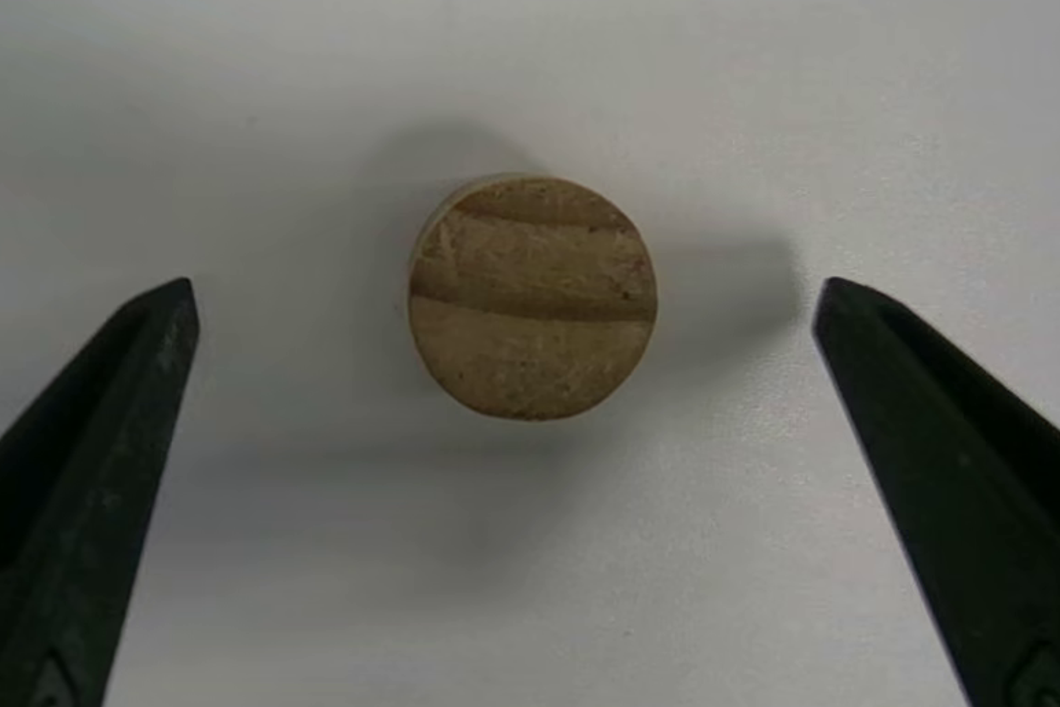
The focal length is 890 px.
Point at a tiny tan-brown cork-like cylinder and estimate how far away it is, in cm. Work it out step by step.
Location: (530, 311)
Opposite edges: (409, 298), (656, 298)
Span in pixels = 656 - 409 = 247 px
Actual span: about 3.2 cm
Depth = focal length * actual span / span in pixels = 890 * 3.2 / 247 = 11.5 cm
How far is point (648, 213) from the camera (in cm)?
13.6
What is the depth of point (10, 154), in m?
0.13
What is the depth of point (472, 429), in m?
0.14
